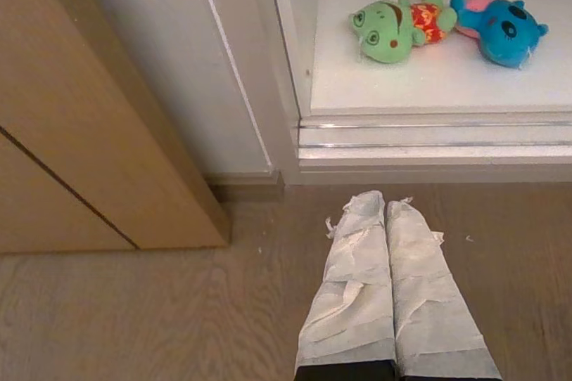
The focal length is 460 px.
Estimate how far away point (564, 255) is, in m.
0.759
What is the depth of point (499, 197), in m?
0.813
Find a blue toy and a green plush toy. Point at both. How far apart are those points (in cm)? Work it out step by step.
Blue toy: at (497, 21), depth ≈ 77.4 cm
Green plush toy: at (400, 24), depth ≈ 79.4 cm
Offset across the image ≈ 16.1 cm
Depth offset = 79.4 − 77.4 = 2.0 cm
Distance = √(offset across the image² + depth offset²) = √(16.1² + 2.0²) = 16.2 cm
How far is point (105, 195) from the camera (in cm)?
61.9
